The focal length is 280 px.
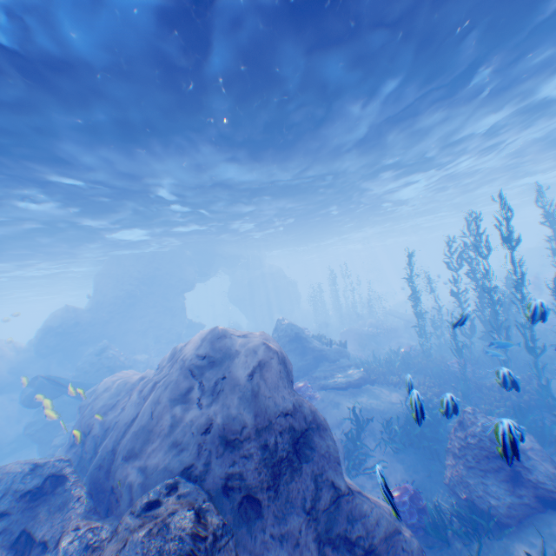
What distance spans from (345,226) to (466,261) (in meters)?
20.5

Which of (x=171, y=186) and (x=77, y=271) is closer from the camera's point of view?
(x=171, y=186)

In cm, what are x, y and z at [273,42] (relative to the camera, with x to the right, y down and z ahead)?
(-12, -607, 715)

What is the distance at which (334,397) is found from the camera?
13.2m

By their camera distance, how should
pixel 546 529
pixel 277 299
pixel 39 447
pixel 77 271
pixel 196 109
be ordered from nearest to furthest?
1. pixel 546 529
2. pixel 196 109
3. pixel 39 447
4. pixel 77 271
5. pixel 277 299

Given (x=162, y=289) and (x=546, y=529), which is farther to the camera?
(x=162, y=289)

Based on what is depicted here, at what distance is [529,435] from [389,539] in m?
6.34

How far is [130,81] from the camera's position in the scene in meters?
7.54

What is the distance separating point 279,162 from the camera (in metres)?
13.9

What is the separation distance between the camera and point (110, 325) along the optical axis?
82.1ft

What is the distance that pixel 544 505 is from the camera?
663 centimetres

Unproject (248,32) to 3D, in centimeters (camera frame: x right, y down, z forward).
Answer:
(-71, -598, 677)

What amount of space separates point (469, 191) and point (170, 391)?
107ft

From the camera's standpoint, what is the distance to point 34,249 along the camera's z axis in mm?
20594

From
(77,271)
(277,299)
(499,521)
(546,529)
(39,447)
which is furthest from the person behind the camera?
(277,299)

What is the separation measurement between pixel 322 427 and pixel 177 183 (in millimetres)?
12943

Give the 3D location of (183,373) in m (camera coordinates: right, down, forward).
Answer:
(-2.26, 2.28, 6.68)

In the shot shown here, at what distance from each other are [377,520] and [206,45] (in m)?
11.1

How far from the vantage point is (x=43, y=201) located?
13.4m

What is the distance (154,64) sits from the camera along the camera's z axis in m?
7.17

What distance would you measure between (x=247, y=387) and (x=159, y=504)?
86.3 inches

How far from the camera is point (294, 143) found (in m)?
12.4

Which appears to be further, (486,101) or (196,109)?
(486,101)
